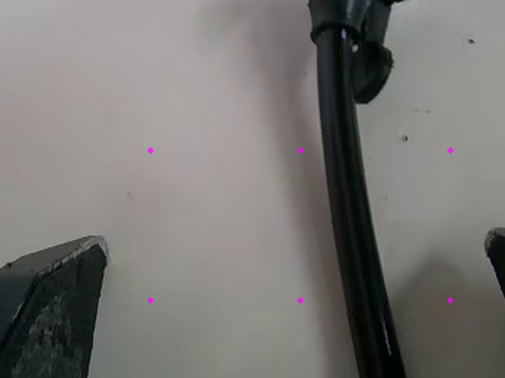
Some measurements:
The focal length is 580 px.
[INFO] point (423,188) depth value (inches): 4.5
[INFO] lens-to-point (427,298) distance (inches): 4.1
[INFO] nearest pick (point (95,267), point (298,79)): point (95,267)
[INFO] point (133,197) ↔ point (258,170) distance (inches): 1.0
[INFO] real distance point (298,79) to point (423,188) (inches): 1.5
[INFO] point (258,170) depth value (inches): 4.5
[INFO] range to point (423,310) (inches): 4.0
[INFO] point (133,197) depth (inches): 4.4
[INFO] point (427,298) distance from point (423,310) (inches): 0.1
